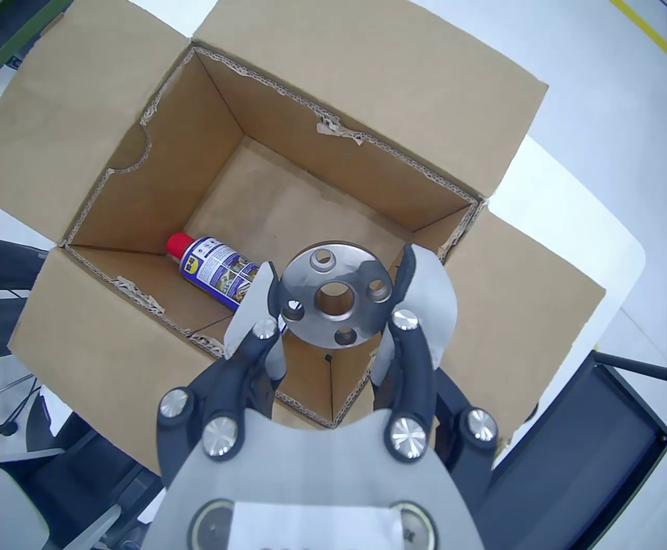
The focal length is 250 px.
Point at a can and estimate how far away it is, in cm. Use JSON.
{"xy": [218, 265], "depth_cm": 30.0}
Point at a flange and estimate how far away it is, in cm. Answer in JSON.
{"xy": [357, 267], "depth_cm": 10.6}
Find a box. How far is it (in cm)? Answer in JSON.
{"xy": [364, 77], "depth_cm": 20.4}
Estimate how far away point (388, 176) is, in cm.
25.0
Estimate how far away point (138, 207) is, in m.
0.271
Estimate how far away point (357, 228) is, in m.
0.360
